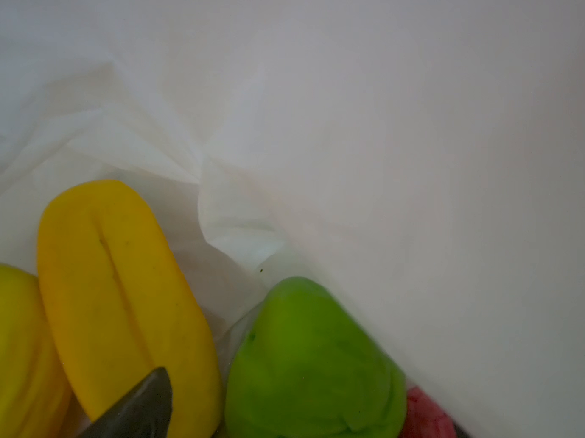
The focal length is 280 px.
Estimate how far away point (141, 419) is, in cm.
7.6
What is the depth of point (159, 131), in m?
0.198
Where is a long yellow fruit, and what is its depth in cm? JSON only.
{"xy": [118, 294], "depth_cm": 11.4}
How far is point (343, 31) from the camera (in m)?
0.238
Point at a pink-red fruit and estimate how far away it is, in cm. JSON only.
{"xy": [422, 425], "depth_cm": 12.3}
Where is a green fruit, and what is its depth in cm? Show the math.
Location: (308, 372)
Endpoints: (230, 368), (398, 368)
Span in pixels = 398 - 230 = 168 px
Real span ≈ 6.8 cm
Distance from the camera = focal length · real span / span in pixels = 280 · 6.8 / 168 = 11.3 cm
